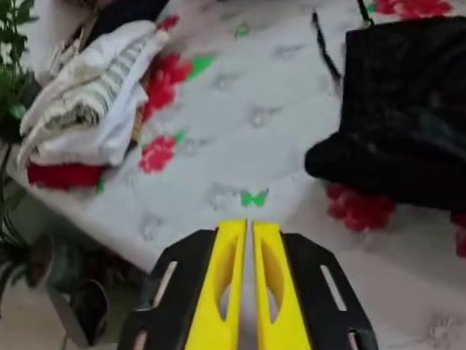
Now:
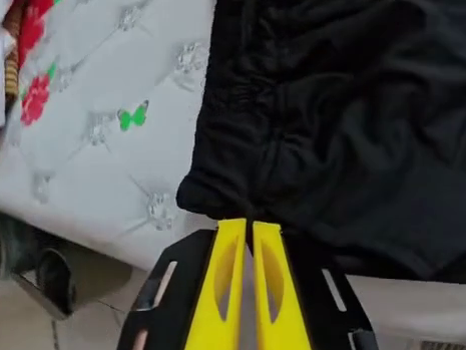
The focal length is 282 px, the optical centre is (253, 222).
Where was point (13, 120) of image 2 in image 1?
[130, 163]
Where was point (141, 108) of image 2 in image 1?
[262, 194]
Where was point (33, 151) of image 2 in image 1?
[148, 196]
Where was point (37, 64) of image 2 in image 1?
[164, 125]
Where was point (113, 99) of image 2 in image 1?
[238, 179]
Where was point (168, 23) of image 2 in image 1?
[293, 134]
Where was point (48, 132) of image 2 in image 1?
[168, 186]
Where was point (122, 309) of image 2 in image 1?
out of view
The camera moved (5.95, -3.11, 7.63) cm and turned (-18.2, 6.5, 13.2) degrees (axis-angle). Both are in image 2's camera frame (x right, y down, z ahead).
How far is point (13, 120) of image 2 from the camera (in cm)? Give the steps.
In image 1: (130, 163)
Lens distortion: too large to triangulate
Depth by eye ≈ 31.7 cm
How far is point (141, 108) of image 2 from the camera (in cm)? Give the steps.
In image 1: (262, 194)
Lens distortion: too large to triangulate
Depth by eye ≈ 24.3 cm
